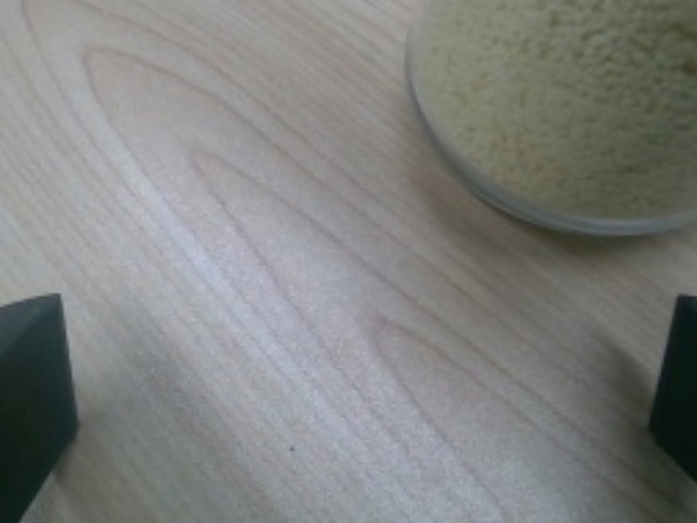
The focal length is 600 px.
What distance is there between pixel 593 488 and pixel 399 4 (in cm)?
11.9

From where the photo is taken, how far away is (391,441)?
10.3 cm

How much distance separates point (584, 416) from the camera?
10.8cm

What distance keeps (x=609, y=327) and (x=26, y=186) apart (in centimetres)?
12.1

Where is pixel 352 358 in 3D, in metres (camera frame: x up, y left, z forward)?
(-0.018, -0.001, 0.110)

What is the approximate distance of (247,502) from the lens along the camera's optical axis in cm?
9.7

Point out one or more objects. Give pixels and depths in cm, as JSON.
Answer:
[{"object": "grain jar", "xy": [620, 81], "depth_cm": 9.0}]

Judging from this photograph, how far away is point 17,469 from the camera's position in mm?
71

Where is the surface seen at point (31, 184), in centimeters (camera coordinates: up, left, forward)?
(1.6, 6.7, 12.3)

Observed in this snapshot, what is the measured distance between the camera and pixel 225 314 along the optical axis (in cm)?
11.2

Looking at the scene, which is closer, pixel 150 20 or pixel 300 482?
pixel 300 482

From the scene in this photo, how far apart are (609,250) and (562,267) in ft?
0.036

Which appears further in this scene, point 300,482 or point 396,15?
point 396,15

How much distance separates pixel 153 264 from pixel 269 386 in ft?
0.112

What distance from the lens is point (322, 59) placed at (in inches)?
5.67

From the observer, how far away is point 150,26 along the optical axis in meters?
0.147

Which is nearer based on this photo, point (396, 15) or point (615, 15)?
point (615, 15)

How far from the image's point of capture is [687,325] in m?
0.085
